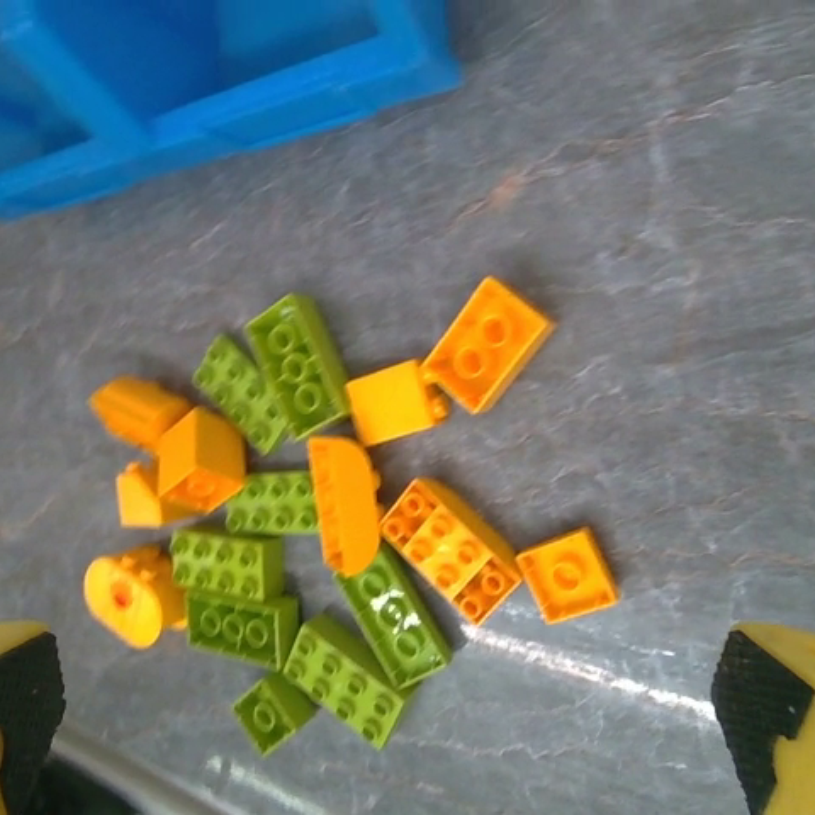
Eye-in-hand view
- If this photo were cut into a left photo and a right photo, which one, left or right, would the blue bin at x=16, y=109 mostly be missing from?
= right
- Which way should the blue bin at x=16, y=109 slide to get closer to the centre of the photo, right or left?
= right
